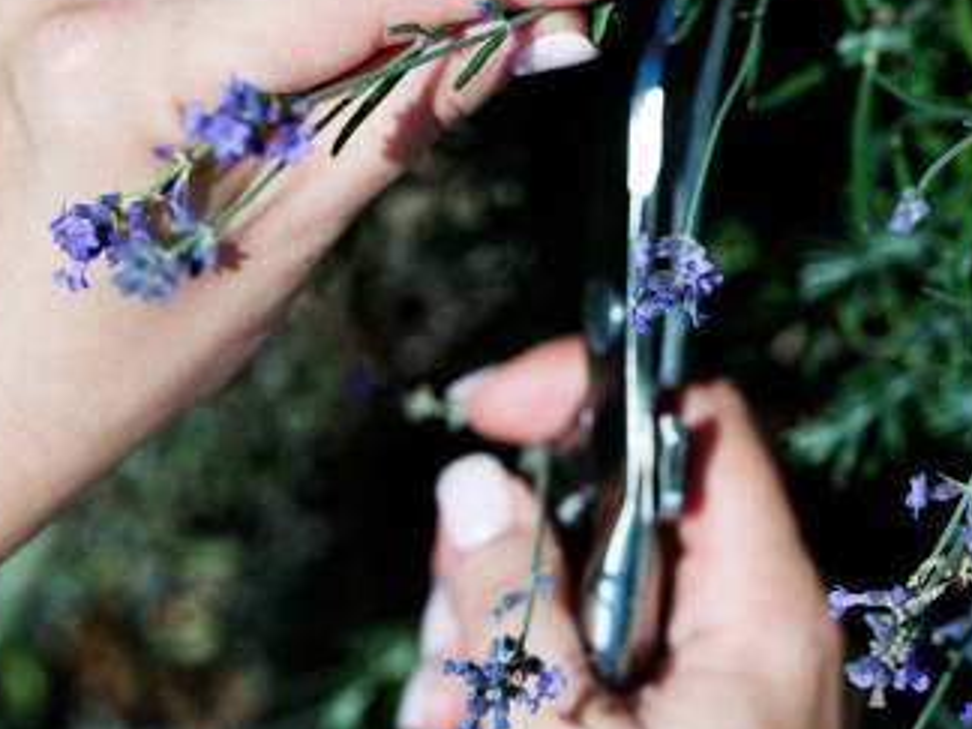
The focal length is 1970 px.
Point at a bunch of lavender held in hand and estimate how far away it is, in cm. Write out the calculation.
Location: (259, 139)
Endpoints: (55, 277), (541, 7)
Size in the image = sqrt((541 - 55)**2 + (277 - 7)**2) = 556 px
Physical size ~ 8.3 cm
Distance = focal length * physical size / size in the image = 1970 * 8.3 / 556 = 29.4 cm
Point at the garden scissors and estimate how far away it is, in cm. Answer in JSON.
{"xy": [637, 367], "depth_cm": 34.2}
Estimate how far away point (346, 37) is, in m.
0.308
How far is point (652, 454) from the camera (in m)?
0.354
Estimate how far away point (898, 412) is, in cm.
45.7
